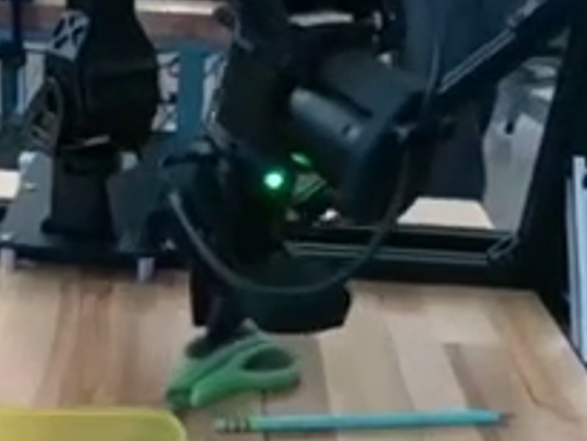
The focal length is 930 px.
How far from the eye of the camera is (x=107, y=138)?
697 mm

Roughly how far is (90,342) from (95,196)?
0.467 feet

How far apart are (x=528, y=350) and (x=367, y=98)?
0.920 feet

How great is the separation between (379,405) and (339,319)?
3.10 inches

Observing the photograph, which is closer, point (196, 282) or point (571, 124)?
point (196, 282)

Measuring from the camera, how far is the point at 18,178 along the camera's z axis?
0.850m

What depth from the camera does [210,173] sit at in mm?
544

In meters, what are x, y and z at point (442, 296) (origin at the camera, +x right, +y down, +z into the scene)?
(0.113, 0.060, 0.740)

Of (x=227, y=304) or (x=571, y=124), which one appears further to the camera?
(x=571, y=124)

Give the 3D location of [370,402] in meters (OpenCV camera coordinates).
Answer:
(0.048, 0.116, 0.590)

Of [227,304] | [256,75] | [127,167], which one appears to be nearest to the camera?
[256,75]

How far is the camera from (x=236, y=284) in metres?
0.526

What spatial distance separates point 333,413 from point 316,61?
8.37 inches

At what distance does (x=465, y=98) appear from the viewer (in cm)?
70.0

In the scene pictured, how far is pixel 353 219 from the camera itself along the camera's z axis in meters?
0.493

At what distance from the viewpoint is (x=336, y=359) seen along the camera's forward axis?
63.4cm

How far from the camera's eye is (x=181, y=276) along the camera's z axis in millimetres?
721

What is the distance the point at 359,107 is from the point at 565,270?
34.3 centimetres

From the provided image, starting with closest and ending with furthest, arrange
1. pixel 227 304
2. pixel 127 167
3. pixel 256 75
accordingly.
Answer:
pixel 256 75
pixel 227 304
pixel 127 167

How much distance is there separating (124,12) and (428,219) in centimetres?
33.9

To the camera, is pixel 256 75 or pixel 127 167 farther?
pixel 127 167

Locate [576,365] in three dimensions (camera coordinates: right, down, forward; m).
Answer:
(0.195, 0.102, 0.667)

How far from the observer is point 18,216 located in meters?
0.731
